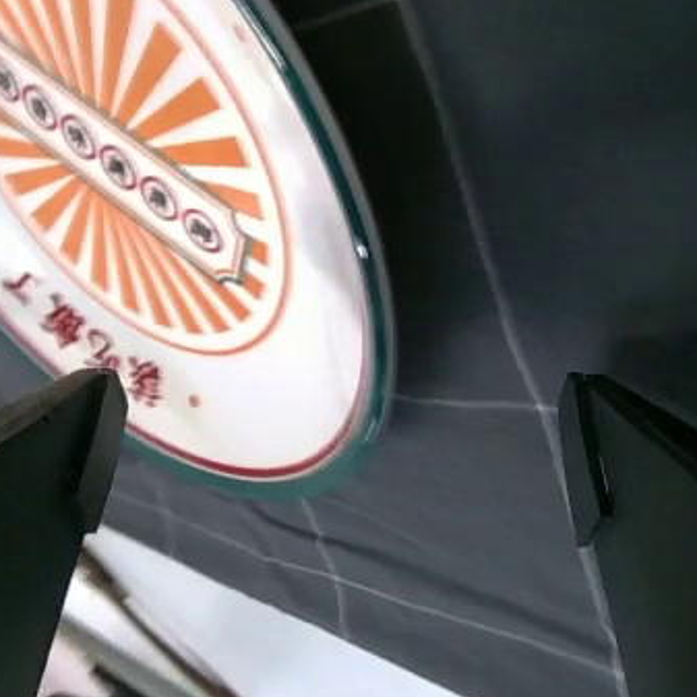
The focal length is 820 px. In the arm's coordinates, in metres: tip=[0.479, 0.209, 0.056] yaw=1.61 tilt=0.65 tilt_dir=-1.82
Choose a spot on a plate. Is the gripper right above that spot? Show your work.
Plate: at (83, 100)
Going straight down, the gripper lands at: (383, 346)
Error right in the picture: about -0.097 m
Error up in the picture: about 0.020 m
Picture right, in the arm's axes = (cos(yaw), sin(yaw)) = (cos(1.61), sin(1.61)) = (-0.039, 0.999)
Picture up, in the arm's axes = (-sin(yaw), cos(yaw)) = (-0.999, -0.039)
Move = error right * picture right + error up * picture up = -0.097 * (-0.039, 0.999) + 0.020 * (-0.999, -0.039) = (-0.016, -0.098) m
Goal = tip + move = (0.479, 0.209) + (-0.016, -0.098) = (0.463, 0.111) m
Distance to move = sqrt((-0.016)^2 + (-0.098)^2) = 0.099 m
Lined up (within 0.02 m)? 0.099 >= 0.02, so no
